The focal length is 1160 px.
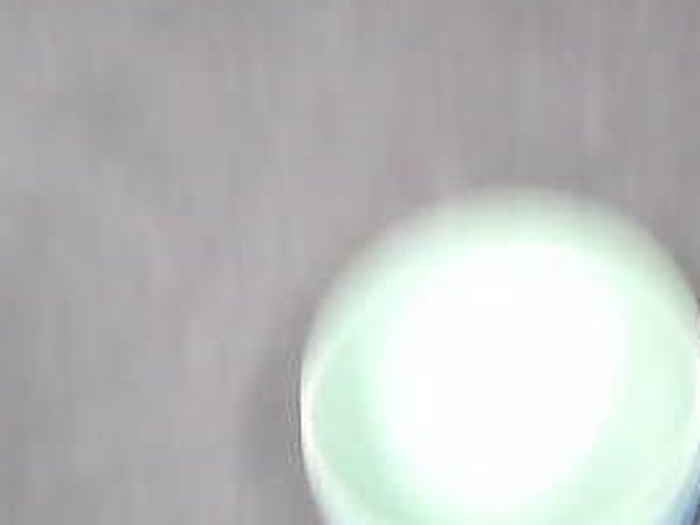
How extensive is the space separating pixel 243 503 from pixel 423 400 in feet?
0.28

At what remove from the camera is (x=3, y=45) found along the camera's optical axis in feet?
2.40

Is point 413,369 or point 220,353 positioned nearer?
point 413,369

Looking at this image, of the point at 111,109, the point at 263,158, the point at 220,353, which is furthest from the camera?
the point at 111,109

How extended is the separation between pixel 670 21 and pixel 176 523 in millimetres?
363

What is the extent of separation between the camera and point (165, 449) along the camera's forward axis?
0.50 meters

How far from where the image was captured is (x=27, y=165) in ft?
2.15

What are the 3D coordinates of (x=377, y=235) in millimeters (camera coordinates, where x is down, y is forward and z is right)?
(-13, 563, 13)

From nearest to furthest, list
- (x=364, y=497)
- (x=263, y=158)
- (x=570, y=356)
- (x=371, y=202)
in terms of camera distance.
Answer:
(x=364, y=497) < (x=570, y=356) < (x=371, y=202) < (x=263, y=158)

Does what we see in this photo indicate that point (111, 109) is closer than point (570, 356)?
No

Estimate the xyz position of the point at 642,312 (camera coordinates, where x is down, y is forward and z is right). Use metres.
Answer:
(0.018, 0.420, 0.106)

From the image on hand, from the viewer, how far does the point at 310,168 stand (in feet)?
1.98

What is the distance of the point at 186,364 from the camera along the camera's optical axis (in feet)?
1.75

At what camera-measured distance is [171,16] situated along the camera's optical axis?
0.71m

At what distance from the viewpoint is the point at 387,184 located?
1.919 ft

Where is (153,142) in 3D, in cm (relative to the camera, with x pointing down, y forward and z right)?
(-6.5, 64.5, -10.7)

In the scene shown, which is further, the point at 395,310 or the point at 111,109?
the point at 111,109

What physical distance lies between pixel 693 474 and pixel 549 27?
33.5 centimetres

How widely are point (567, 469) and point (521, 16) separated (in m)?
0.29

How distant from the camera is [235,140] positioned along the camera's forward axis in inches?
24.90

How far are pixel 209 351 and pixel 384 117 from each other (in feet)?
0.54

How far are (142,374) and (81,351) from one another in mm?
38

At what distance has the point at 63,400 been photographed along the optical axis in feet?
1.75
